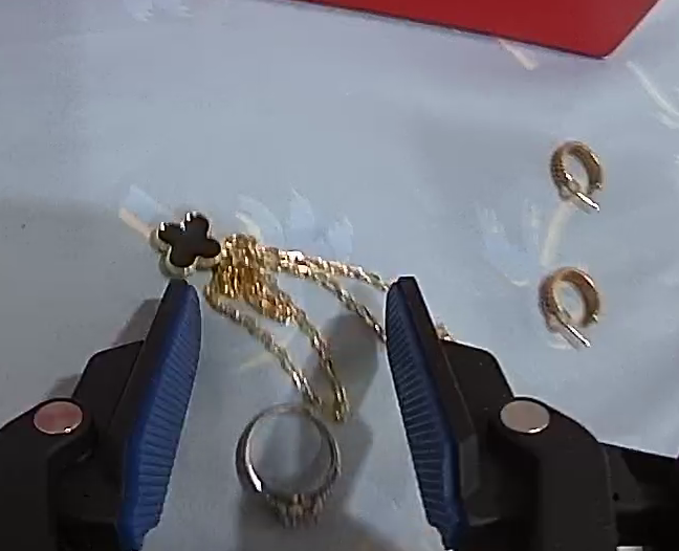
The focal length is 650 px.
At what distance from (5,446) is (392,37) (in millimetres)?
151

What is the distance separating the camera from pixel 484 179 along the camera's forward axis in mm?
168

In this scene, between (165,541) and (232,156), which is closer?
(165,541)

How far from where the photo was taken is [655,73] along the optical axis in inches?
8.49

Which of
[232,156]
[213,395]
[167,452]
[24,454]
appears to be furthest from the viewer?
[232,156]

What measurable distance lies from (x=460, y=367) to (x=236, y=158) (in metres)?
0.077

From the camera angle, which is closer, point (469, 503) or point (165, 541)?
point (469, 503)

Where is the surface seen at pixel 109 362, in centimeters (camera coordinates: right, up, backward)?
(-3.5, -1.5, -9.6)

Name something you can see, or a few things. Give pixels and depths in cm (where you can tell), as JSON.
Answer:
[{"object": "black clover pendant", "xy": [190, 242], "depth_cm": 13.3}, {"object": "silver ring", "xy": [290, 464]}]

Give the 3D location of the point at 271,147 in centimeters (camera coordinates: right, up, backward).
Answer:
(-1.6, 3.0, -15.1)

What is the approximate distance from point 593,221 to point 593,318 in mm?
30

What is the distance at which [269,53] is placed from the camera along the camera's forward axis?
161 millimetres

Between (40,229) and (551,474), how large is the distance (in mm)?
107

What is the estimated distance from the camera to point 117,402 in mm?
87

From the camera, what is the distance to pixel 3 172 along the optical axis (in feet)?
0.414

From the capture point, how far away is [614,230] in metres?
0.178

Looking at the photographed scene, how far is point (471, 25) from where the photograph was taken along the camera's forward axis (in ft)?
0.609

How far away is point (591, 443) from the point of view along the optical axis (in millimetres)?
80
